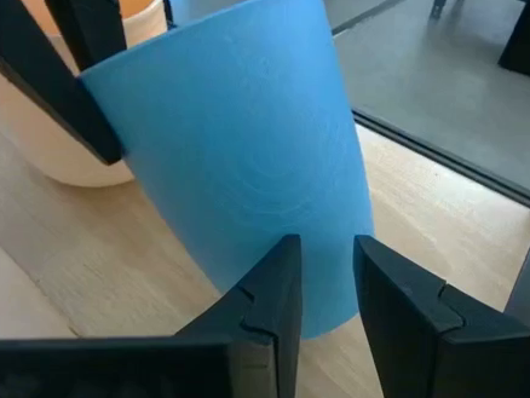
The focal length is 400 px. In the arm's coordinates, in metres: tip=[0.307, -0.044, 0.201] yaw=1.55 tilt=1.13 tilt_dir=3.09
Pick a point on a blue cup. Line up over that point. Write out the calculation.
Blue cup: at (222, 99)
Going straight down, the gripper lands at: (331, 283)
Error right in the image ≈ -0.030 m
Error up in the image ≈ 0.014 m
Image right, in the arm's axes = (cos(yaw), sin(yaw)) = (cos(1.55), sin(1.55)) = (0.021, 1.000)
Image up, in the arm's axes = (-sin(yaw), cos(yaw)) = (-1.000, 0.021)
Move = error right · image right + error up · image up = -0.030 · (0.021, 1.000) + 0.014 · (-1.000, 0.021) = (-0.015, -0.030) m
Goal = tip + move = (0.307, -0.044) + (-0.015, -0.030) = (0.292, -0.074) m
Distance to move = √((-0.015)² + (-0.030)²) = 0.034 m
Already lined up (within 0.02 m)? 0.034 ≥ 0.02, so no
